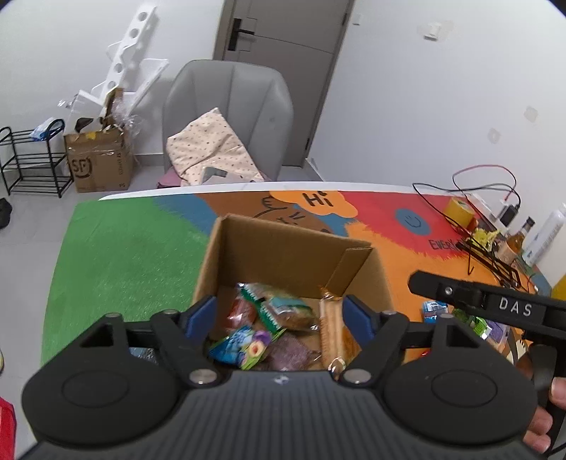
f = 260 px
Question: Which has the larger depth value, the surface at <126, 365> or the surface at <419, 237>? Answer in a sentence.
Answer: For the surface at <126, 365> versus the surface at <419, 237>, the deeper object is the surface at <419, 237>.

Question: Which has the larger depth value, the surface at <168, 261> or the surface at <255, 188>? Answer in a sentence.
Answer: For the surface at <168, 261> versus the surface at <255, 188>, the deeper object is the surface at <255, 188>.

Question: Which has the larger depth value, the surface at <379, 370> or the surface at <85, 285>? Answer in a sentence.
Answer: For the surface at <379, 370> versus the surface at <85, 285>, the deeper object is the surface at <85, 285>.

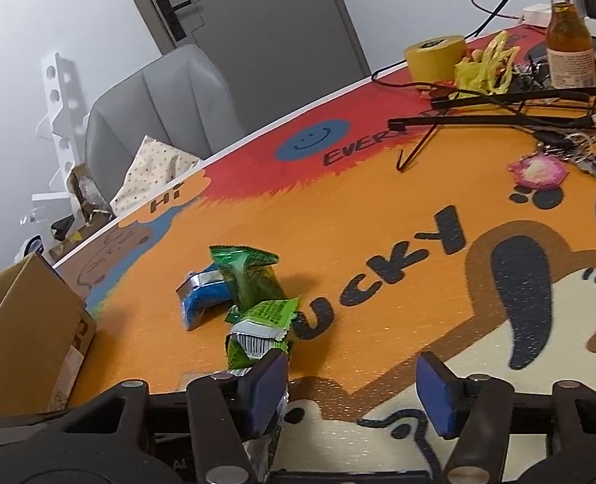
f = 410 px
Question: Which has the larger depth value, the surface at <160, 468> or the surface at <319, 48>? Answer in a sentence.
Answer: For the surface at <160, 468> versus the surface at <319, 48>, the deeper object is the surface at <319, 48>.

Question: Which has the larger depth value, the surface at <351, 382> or the surface at <448, 86>? Answer in a sentence.
Answer: For the surface at <351, 382> versus the surface at <448, 86>, the deeper object is the surface at <448, 86>.

Question: Which has the larger depth value, the surface at <264, 187> or the surface at <181, 92>? Answer in a sentence.
Answer: For the surface at <264, 187> versus the surface at <181, 92>, the deeper object is the surface at <181, 92>.

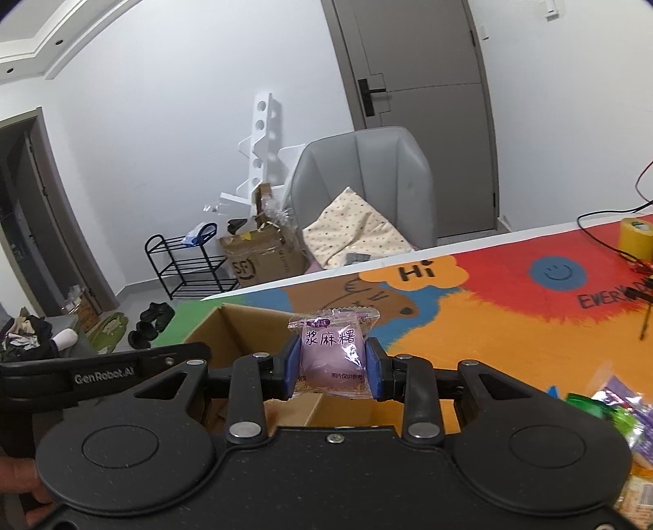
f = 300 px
Question: Which has the larger depth value, the surface at <74, 267> or the surface at <341, 143>? Answer in a sentence.
Answer: For the surface at <74, 267> versus the surface at <341, 143>, the deeper object is the surface at <74, 267>.

Question: Which has the larger depth value, the surface at <519, 333> or the surface at <211, 197>? Answer in a sentence.
Answer: For the surface at <519, 333> versus the surface at <211, 197>, the deeper object is the surface at <211, 197>.

Question: Which has the larger depth value, the surface at <300, 176> or the surface at <342, 122>? Answer in a sentence.
Answer: For the surface at <300, 176> versus the surface at <342, 122>, the deeper object is the surface at <342, 122>.

